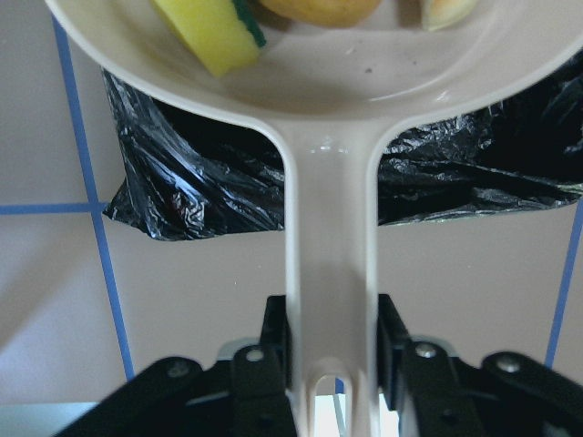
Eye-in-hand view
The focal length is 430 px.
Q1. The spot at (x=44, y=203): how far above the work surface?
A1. 0.0 centimetres

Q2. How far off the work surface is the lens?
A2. 39.3 centimetres

